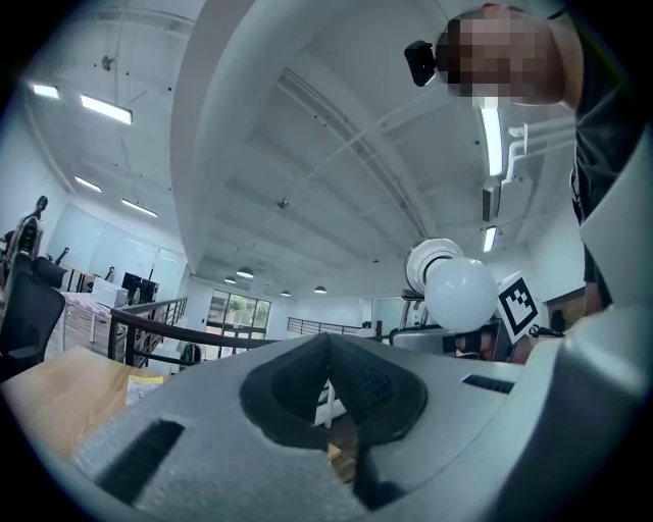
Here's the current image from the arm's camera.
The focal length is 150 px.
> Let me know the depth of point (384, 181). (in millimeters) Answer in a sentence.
Seen from the camera, point (384, 181) lies at a depth of 2382 millimeters.
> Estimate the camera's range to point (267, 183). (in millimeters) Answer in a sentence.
The depth of point (267, 183) is 2964 millimeters.
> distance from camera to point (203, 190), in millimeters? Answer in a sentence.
The z-distance from the camera to point (203, 190) is 2755 millimeters.
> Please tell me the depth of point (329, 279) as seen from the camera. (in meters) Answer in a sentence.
The z-distance from the camera to point (329, 279) is 7.033 meters.
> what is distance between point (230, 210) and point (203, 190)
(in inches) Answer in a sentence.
The distance separating point (230, 210) and point (203, 190) is roughly 45.5 inches.
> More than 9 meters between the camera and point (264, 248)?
No
